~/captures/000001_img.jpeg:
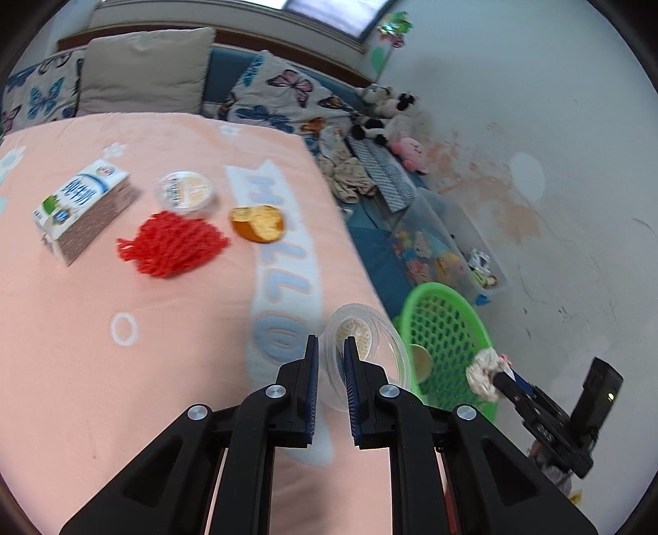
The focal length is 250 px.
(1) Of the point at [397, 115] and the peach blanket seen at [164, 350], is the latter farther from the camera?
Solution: no
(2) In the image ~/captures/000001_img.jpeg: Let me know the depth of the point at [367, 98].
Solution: approximately 1.067 meters
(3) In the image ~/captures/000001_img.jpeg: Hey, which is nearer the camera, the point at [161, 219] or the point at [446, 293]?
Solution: the point at [161, 219]
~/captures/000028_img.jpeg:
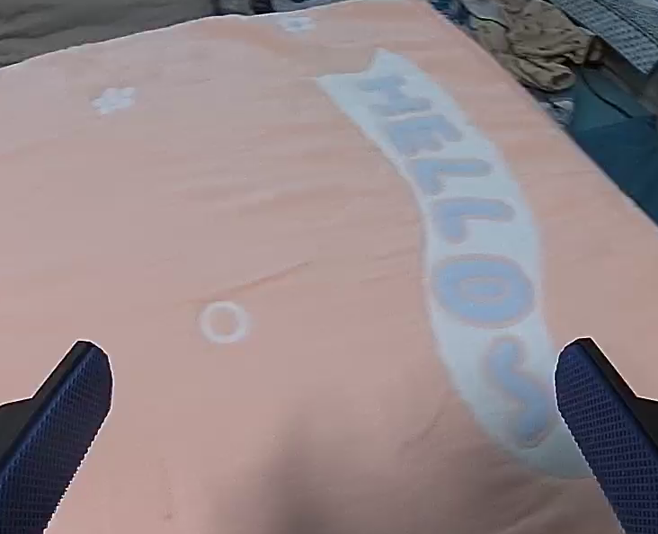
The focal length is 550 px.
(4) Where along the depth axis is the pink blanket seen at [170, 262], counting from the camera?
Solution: approximately 0.328 meters
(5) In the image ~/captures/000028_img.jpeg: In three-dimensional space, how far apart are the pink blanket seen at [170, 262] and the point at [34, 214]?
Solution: approximately 0.125 meters
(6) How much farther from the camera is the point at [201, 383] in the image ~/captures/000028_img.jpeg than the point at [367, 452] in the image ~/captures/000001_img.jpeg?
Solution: 0.073 meters
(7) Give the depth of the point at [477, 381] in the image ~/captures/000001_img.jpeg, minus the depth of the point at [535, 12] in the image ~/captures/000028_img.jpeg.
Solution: -0.799 meters
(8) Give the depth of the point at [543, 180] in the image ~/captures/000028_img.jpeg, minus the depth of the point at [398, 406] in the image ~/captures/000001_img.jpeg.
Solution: 0.298 meters
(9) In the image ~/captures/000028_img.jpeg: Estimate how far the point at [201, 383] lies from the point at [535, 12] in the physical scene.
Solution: approximately 1.082 meters
